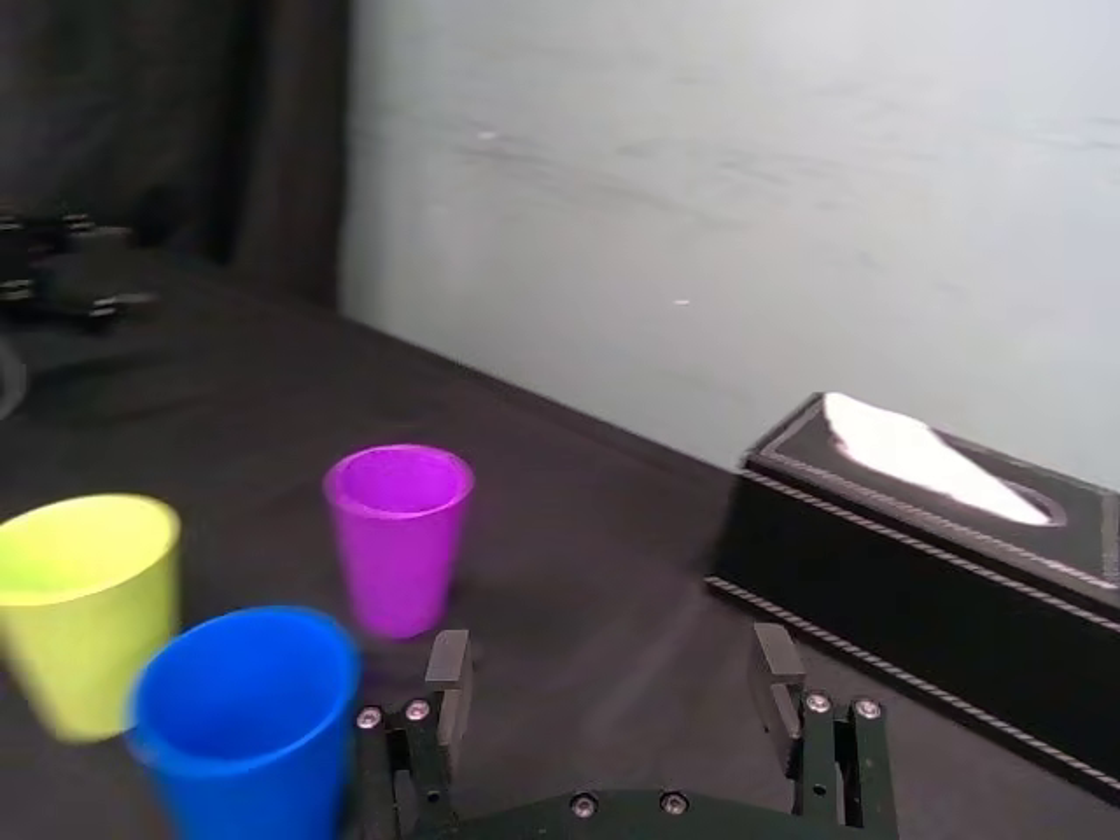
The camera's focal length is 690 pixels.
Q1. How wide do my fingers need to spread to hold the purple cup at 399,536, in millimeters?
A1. roughly 60 millimeters

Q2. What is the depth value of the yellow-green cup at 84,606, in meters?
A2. roughly 0.236 meters

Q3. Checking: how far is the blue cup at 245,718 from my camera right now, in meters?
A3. roughly 0.249 meters

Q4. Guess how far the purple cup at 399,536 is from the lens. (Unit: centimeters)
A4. roughly 30.5 centimeters

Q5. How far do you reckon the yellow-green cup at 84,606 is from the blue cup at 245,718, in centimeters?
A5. roughly 6.8 centimeters

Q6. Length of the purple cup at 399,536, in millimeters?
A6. roughly 96 millimeters

